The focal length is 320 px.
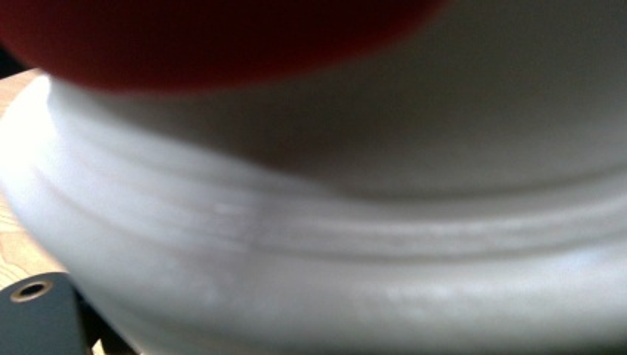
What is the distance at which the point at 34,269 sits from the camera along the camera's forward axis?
0.188 meters
